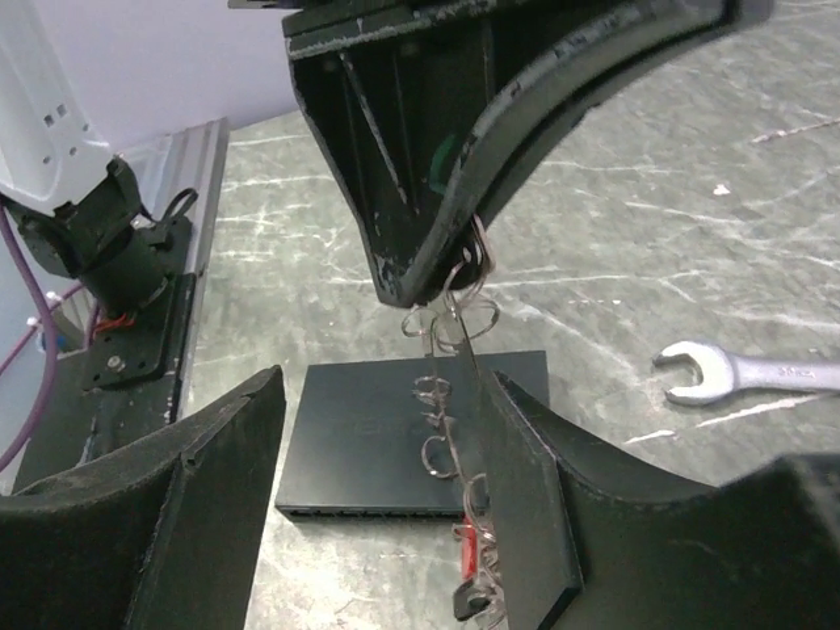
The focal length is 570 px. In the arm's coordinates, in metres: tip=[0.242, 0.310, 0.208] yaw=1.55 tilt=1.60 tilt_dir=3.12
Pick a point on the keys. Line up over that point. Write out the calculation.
Keys: pixel (470, 601)
Going straight down, the gripper lands at: (479, 598)
Error right in the image ≈ -0.005 m
Error up in the image ≈ -0.001 m
Image right, in the arm's axes = (cos(yaw), sin(yaw)) = (cos(1.55), sin(1.55)) = (0.021, 1.000)
Image up, in the arm's axes = (-sin(yaw), cos(yaw)) = (-1.000, 0.021)
Move = error right · image right + error up · image up = -0.005 · (0.021, 1.000) + (-0.001) · (-1.000, 0.021) = (0.001, -0.005) m
Goal = tip + move = (0.242, 0.310) + (0.001, -0.005) = (0.243, 0.305) m
Length of the move = √(0.001² + (-0.005)²) = 0.005 m
Lined up already (within 0.02 m)? 0.005 < 0.02, so yes
